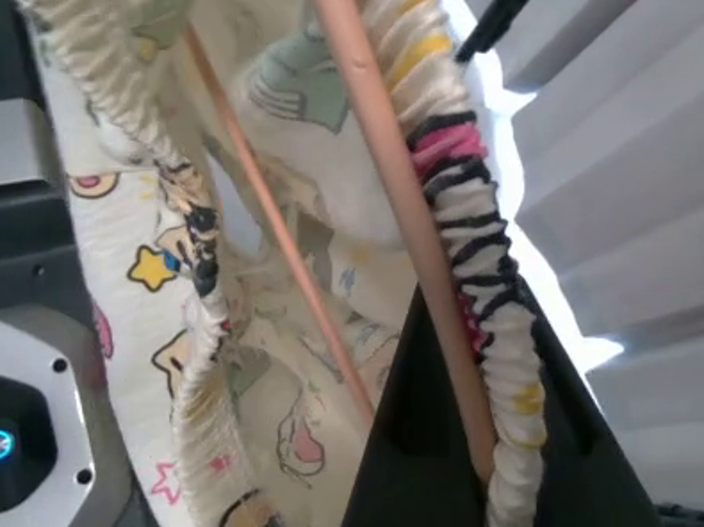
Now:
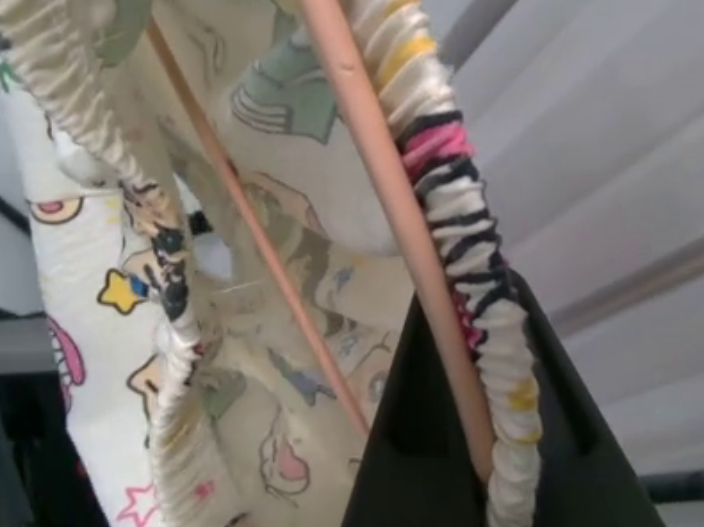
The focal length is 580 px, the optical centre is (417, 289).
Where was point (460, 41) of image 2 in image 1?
[598, 16]
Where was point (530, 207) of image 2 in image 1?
[655, 203]
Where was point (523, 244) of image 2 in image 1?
[642, 242]
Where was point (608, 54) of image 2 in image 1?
out of view
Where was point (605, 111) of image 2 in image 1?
out of view
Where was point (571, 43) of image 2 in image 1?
out of view
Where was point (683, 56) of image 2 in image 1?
out of view
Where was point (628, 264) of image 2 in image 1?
out of view
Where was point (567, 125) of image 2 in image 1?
out of view
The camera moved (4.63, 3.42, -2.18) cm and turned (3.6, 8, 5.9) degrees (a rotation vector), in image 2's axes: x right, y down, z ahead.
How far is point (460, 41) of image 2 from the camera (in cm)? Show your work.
Match in image 1: (598, 16)
Lens distortion: small
With the camera's turn undone = (598, 16) rotated by (-3.6, -8, -5.9) degrees = (484, 54)
Disparity in x = 484 - 460 = 24 px
Pixels from centre = 484 - 417 = 67 px
Depth = (focal length * move right - pixels from centre * move ahead) / disparity = (580 * 4.63 - 67 * (-2.18)) / 24 = (2685.4 - (-146.06)) / 24 = 2831.46 / 24 = 118.0 cm
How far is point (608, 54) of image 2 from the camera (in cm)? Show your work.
Match in image 1: out of view, so can't triangulate
Depth by eye: about 88.8 cm
